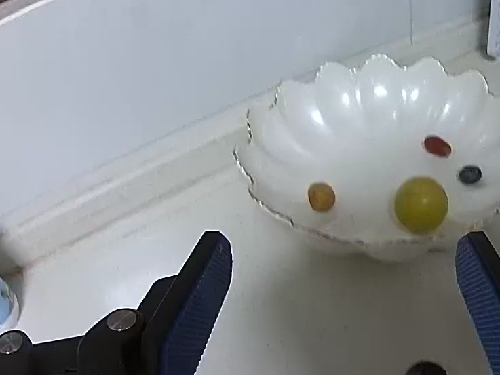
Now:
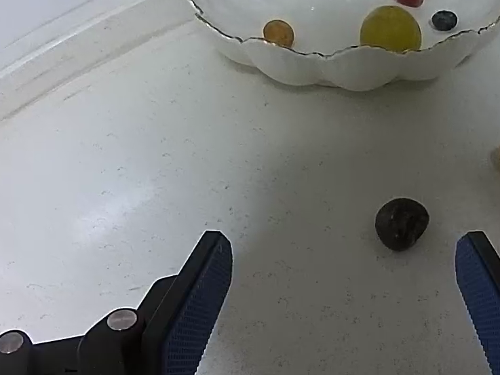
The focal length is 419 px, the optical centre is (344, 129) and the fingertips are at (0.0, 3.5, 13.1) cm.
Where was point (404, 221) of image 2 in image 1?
out of view
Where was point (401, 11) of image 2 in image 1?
[431, 181]
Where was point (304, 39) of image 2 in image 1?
[344, 202]
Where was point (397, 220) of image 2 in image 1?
out of view
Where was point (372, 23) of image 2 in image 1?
[405, 198]
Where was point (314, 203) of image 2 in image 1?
[354, 360]
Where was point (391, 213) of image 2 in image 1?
[417, 372]
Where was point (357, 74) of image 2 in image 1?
[393, 252]
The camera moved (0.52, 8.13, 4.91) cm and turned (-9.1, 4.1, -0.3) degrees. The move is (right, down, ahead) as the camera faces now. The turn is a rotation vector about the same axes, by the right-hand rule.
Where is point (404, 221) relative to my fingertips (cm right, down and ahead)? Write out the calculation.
Match in image 1: out of view, so can't triangulate
Estimated depth ≈ 21.9 cm
Right of the camera = (x − centre x) × depth / focal length = (404 − 344) × 21.9 / 419 = 3.1 cm
Down from the camera = (y − centre y) × depth / focal length = (221 − 129) × 21.9 / 419 = 4.8 cm
Offset = (right, down, depth) − fingertips = (3.1, 4.8, 21.9) − (0.0, 3.5, 13.1) = (3.1, 1.3, 8.8) cm
Between the fingers? no
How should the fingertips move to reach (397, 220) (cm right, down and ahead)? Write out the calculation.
Match in image 1: out of view, so can't triangulate
Estimated depth ≈ 21.9 cm
Right of the camera ≈ 2.9 cm
Down from the camera ≈ 4.9 cm
Offset = (right, down, depth) − fingertips = (2.9, 4.9, 21.9) − (0.0, 3.5, 13.1) = (2.9, 1.4, 8.8) cm
Between the fingers? no
